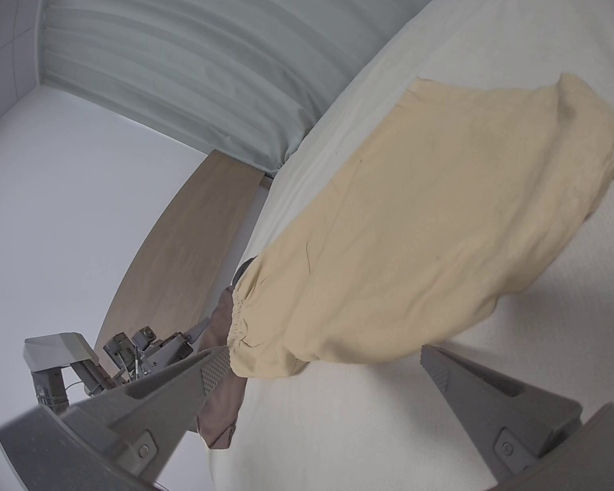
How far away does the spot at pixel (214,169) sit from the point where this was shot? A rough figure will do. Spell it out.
one hundred twenty-one centimetres

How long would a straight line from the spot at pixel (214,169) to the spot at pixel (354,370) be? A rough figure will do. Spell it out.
one hundred thirty-six centimetres

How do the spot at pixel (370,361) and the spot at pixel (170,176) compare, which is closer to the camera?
the spot at pixel (370,361)

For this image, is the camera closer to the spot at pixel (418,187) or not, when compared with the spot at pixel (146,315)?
yes

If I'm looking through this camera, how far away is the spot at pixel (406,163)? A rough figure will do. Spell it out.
eighteen centimetres

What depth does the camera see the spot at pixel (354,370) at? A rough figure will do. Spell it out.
fourteen centimetres

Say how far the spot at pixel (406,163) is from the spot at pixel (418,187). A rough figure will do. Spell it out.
five centimetres

